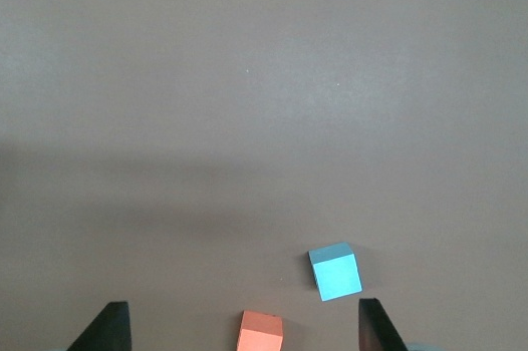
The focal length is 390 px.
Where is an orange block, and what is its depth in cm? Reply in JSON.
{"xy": [260, 342], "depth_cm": 57.0}
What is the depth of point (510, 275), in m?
0.623
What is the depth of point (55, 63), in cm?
56.7
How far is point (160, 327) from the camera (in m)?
0.620
